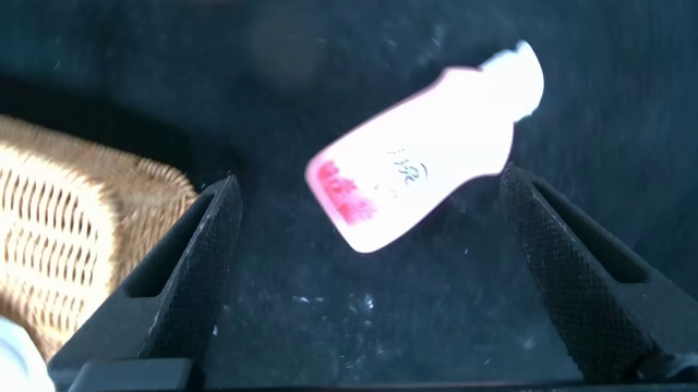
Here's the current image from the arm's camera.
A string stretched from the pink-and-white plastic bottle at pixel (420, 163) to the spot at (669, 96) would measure 13.1 cm.
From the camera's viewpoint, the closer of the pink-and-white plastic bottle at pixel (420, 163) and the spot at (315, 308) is the pink-and-white plastic bottle at pixel (420, 163).
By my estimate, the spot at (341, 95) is 18.6 cm from the camera.
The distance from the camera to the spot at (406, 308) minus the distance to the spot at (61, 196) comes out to 5.7 cm.
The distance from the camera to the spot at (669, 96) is 17.2 cm.
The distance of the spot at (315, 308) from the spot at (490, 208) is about 10.9 cm.
